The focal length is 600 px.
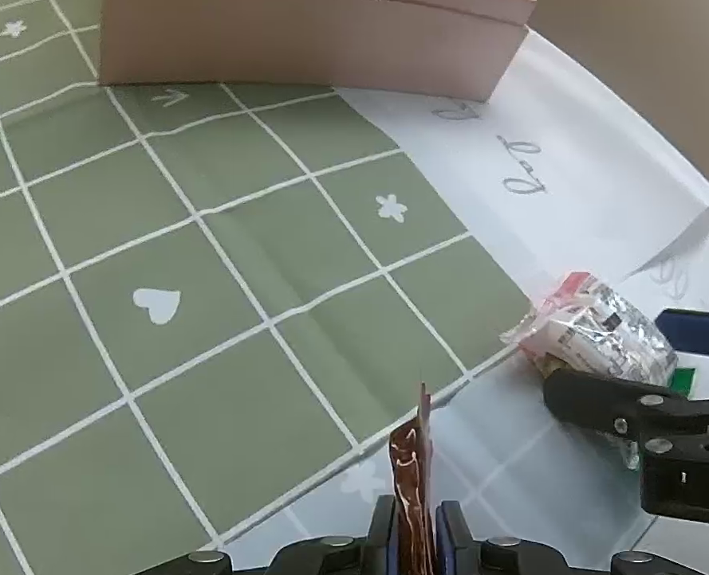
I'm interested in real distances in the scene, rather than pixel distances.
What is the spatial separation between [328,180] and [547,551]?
0.582ft

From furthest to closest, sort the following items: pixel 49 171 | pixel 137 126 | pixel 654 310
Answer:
pixel 654 310
pixel 137 126
pixel 49 171

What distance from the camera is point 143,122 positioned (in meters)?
0.233

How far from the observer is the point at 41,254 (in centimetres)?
18.4

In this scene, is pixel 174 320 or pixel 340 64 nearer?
pixel 174 320

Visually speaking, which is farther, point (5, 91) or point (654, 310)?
point (654, 310)

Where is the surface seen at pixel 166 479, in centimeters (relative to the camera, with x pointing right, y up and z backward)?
(-5.3, -5.2, -15.5)

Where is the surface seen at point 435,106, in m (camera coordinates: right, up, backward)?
(0.040, 0.094, -0.297)

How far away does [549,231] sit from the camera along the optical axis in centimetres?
26.5

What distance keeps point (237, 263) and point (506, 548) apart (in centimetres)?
13.8

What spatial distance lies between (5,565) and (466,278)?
7.42 inches

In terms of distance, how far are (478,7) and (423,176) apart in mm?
92

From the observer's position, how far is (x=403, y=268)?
22.3 centimetres

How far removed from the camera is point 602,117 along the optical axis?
0.323m

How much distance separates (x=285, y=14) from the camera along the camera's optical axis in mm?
242

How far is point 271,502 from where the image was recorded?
159 mm

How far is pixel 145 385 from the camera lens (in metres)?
0.169
